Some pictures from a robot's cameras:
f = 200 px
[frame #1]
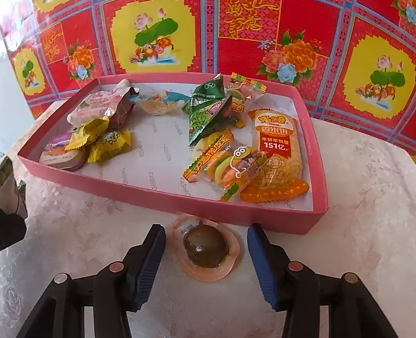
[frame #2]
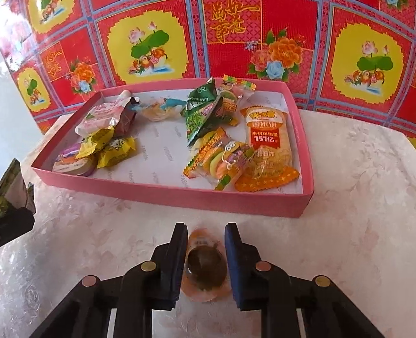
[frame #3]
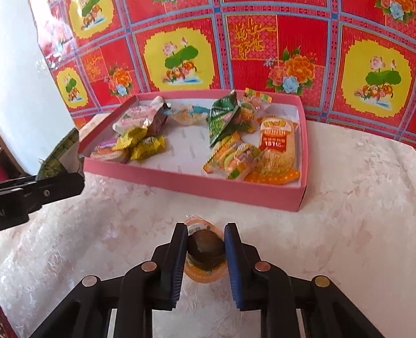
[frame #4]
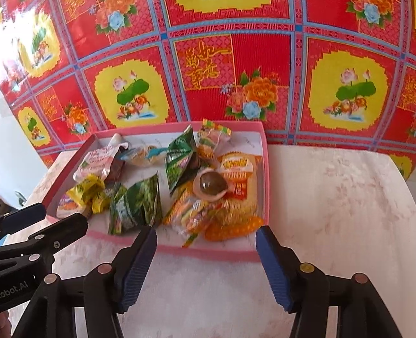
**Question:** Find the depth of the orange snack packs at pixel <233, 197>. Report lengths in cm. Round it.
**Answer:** About 18 centimeters

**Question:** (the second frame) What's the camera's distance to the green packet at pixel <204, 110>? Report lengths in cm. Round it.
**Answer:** About 18 centimeters

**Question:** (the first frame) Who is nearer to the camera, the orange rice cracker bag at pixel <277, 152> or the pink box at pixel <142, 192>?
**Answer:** The pink box

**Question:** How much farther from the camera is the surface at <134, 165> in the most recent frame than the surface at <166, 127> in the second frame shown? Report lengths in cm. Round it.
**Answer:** 4 centimeters

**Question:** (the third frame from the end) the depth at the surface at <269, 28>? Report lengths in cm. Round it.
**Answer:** About 17 centimeters

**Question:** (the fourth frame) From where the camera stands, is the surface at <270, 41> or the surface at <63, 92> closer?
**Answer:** The surface at <270, 41>

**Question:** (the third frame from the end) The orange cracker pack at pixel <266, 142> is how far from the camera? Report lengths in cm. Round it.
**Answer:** About 16 centimeters

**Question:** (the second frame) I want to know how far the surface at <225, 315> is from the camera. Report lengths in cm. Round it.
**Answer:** About 9 centimeters

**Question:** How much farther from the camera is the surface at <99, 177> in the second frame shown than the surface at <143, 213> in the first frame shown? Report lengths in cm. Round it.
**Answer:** 5 centimeters

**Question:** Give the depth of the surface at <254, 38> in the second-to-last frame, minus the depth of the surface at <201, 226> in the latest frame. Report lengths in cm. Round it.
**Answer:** 6 centimeters

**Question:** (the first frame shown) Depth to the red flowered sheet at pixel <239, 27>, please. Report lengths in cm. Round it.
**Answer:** About 17 centimeters

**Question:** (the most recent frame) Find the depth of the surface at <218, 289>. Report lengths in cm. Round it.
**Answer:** About 14 centimeters

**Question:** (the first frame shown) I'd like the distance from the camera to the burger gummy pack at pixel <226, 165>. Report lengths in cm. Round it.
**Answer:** About 13 centimeters

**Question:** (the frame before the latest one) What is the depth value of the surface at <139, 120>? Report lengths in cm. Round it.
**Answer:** About 24 centimeters

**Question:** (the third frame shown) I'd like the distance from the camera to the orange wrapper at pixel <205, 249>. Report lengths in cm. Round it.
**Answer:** About 11 centimeters

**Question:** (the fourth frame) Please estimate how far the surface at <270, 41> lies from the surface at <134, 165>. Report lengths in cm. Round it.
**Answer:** About 23 centimeters

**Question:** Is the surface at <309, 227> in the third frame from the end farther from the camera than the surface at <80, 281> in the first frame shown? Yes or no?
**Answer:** Yes

